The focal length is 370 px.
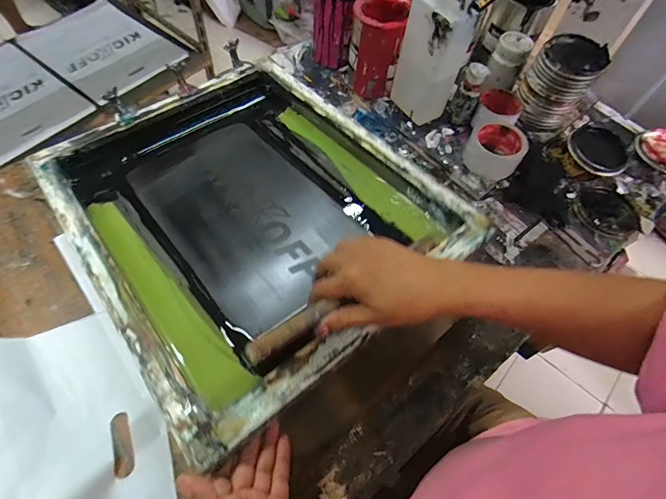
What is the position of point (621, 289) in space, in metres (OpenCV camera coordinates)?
(0.270, 0.037, 0.353)

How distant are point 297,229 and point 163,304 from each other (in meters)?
0.209

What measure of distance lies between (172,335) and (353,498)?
0.288m

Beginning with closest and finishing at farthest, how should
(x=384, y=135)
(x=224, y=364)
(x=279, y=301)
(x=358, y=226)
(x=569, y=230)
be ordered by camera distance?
1. (x=224, y=364)
2. (x=279, y=301)
3. (x=358, y=226)
4. (x=569, y=230)
5. (x=384, y=135)

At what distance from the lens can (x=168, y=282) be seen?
0.507 metres

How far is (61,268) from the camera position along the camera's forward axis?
55.6 centimetres

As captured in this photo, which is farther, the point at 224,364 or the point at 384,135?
the point at 384,135

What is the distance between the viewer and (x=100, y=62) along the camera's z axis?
1307 mm

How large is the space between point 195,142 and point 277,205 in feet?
0.742

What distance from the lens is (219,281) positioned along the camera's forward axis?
0.511m

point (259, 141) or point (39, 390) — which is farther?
point (259, 141)

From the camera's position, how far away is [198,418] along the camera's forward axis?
1.235 feet

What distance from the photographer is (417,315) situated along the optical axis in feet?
1.164

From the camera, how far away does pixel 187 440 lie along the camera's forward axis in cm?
36.4

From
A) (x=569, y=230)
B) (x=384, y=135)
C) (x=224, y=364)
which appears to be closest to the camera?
(x=224, y=364)

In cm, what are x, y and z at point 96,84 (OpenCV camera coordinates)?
(-78.4, -54.8, 123.5)

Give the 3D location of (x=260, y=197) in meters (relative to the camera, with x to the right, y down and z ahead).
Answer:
(-0.116, -0.083, 0.594)

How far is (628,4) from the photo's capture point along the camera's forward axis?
2.045ft

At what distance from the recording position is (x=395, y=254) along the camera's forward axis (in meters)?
0.368

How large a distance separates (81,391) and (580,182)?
842mm

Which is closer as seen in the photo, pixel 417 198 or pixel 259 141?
pixel 417 198

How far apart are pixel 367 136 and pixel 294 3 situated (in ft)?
5.788

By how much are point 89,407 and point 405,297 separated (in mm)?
409
